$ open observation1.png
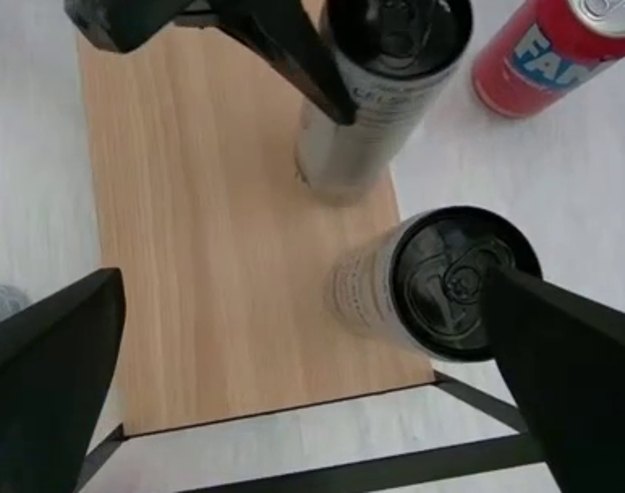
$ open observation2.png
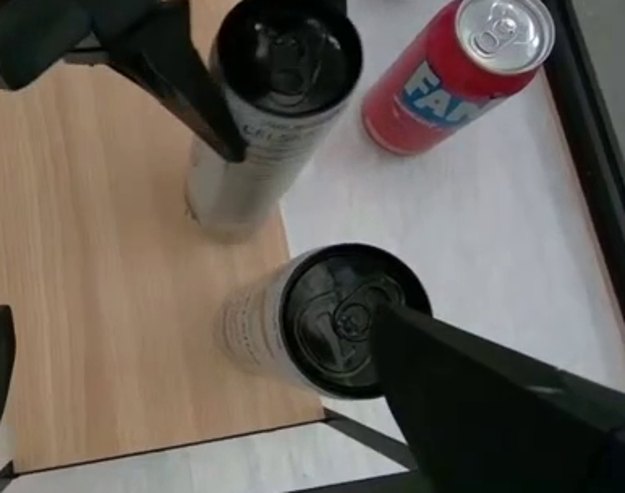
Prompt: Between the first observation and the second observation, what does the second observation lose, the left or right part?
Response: Left.

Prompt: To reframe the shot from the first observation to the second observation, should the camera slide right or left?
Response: Right.

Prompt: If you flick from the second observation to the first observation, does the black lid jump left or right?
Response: Right.

